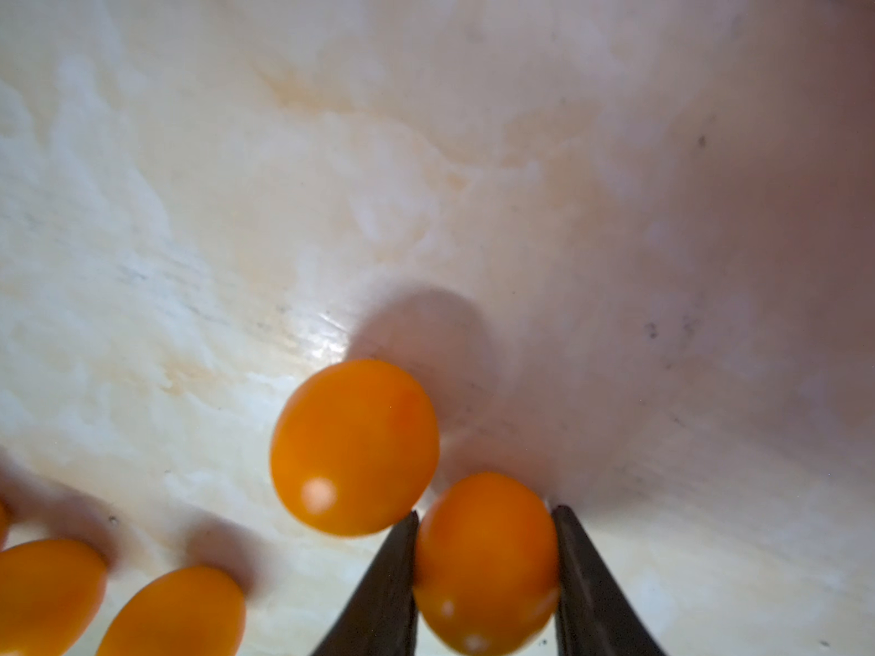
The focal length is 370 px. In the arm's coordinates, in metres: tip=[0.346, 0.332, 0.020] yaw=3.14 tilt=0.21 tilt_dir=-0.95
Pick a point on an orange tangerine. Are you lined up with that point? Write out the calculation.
Orange tangerine: pixel (488, 562)
Spot straight below the gripper: (483, 529)
Gap right in the image ≈ 0.003 m
Gap up in the image ≈ 0.014 m (measured parallel to the ground, though from here the point appears below the landing spot)
Image right, in the arm's axes = (cos(yaw), sin(yaw)) = (cos(3.14), sin(3.14)) = (-1.000, 0.002)
Image up, in the arm's axes = (-sin(yaw), cos(yaw)) = (-0.002, -1.000)
Move = gap right × image right + gap up × image up = 0.003 × (-1.000, 0.002) + 0.014 × (-0.002, -1.000) = (-0.003, -0.014) m
New position = tip + move = (0.346, 0.332) + (-0.003, -0.014) = (0.343, 0.318) m
Distance to move = √((-0.003)² + (-0.014)²) = 0.014 m
Lined up (within 0.02 m)? 0.014 < 0.02, so yes
